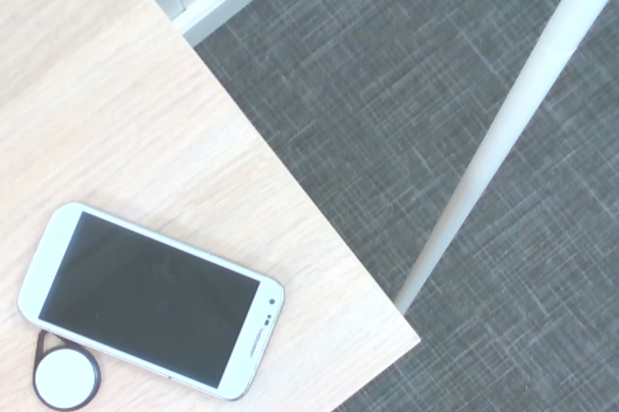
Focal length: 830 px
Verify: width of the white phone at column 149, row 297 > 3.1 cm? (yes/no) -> yes
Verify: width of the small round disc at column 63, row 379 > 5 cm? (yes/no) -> no
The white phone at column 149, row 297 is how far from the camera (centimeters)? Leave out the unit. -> 42.2
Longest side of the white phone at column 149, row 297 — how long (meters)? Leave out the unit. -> 0.127
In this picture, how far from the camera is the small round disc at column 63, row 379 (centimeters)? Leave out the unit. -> 42.7
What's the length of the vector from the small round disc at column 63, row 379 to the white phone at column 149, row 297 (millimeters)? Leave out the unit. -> 62
